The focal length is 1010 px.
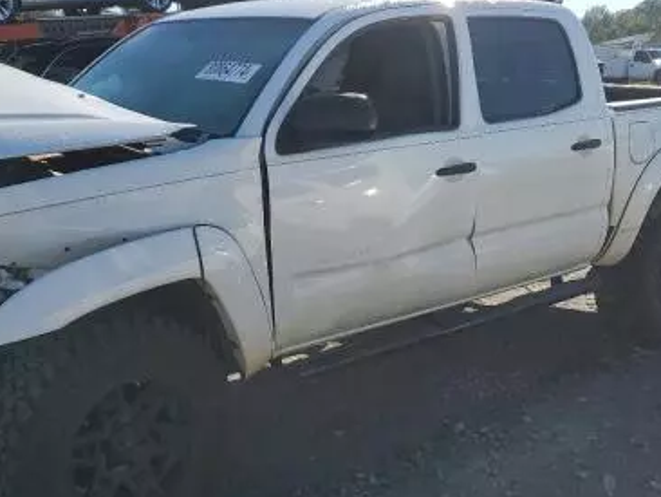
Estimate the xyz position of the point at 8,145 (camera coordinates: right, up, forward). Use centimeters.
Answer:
(-105, 33, 322)

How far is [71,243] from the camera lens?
3.32m

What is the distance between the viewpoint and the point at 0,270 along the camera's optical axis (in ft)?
10.8

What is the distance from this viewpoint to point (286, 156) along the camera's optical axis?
3.85 meters

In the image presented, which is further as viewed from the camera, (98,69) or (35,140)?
(98,69)

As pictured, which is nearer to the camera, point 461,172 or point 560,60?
point 461,172

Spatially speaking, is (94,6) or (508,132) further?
(94,6)

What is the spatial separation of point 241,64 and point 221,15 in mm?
652

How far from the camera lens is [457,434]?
4673mm

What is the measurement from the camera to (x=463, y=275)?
4632mm

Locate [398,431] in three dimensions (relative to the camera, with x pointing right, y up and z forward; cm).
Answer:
(32, -86, 473)

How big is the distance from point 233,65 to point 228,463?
67.2 inches

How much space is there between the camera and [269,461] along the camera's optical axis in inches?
174

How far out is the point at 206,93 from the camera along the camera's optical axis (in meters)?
4.16

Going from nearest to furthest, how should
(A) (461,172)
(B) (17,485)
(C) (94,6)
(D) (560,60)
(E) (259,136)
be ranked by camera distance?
(B) (17,485), (E) (259,136), (A) (461,172), (D) (560,60), (C) (94,6)

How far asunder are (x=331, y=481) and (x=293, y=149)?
4.59 ft

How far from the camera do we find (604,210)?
534cm

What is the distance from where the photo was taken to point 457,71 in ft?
15.2

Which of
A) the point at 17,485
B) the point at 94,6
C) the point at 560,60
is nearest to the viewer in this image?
the point at 17,485

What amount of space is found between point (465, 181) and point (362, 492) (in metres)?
1.44

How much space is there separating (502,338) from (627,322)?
0.73 m

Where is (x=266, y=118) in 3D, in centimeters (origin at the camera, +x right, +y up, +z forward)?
(-25, 50, 385)

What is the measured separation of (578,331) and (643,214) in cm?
102
